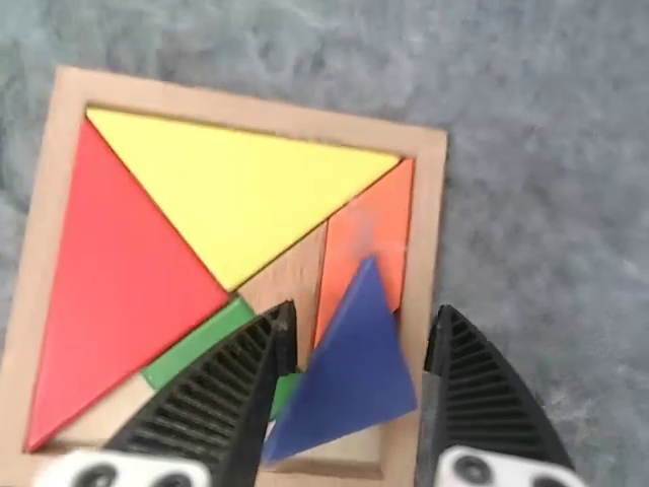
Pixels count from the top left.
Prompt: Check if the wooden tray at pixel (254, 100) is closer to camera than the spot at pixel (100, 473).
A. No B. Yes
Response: A

